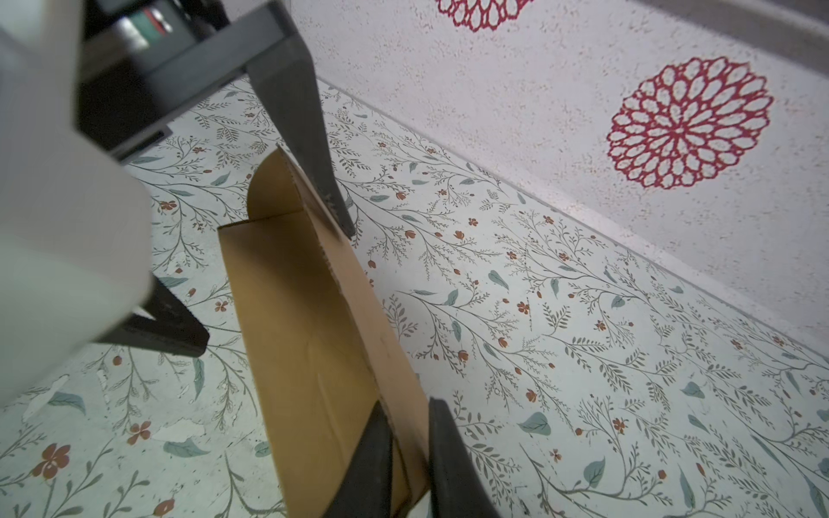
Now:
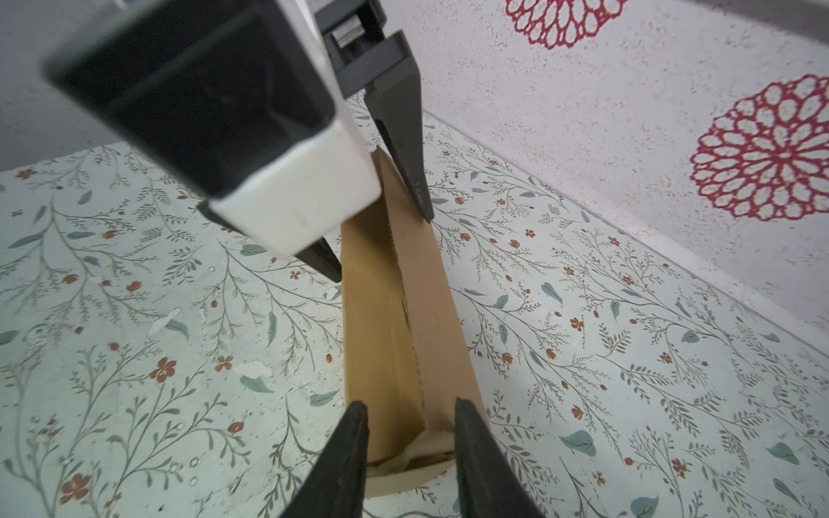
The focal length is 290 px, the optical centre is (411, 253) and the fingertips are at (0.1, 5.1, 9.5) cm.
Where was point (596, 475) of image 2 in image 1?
[552, 452]
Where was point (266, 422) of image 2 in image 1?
[203, 491]
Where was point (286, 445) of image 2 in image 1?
[231, 511]
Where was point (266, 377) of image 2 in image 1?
[198, 437]
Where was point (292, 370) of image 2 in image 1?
[230, 421]
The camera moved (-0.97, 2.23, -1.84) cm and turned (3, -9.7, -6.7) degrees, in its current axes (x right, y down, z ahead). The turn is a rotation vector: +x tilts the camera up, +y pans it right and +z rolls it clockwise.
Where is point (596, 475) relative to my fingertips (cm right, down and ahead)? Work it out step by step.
In image 1: (552, 452)
Lens distortion: small
With the camera's turn undone = (552, 452) rotated by (-3, 9.7, 6.7) degrees = (597, 518)
Disparity in y = 518 - 475 = 43 px
Pixels from centre = 518 - 253 = 265 px
Depth = (focal length × move down - pixels from centre × move ahead) / disparity = (290 × 2.23 - 265 × (-1.84)) / 43 = (646.7 - (-487.6)) / 43 = 1134.3 / 43 = 26.4 cm
Right of the camera ≈ 16.8 cm
Down from the camera ≈ 18.8 cm
From the fingertips = (right, down, depth) - fingertips = (16.8, 18.8, 26.4) - (0.1, 5.1, 9.5) = (16.7, 13.7, 16.9) cm
Between the fingers? no
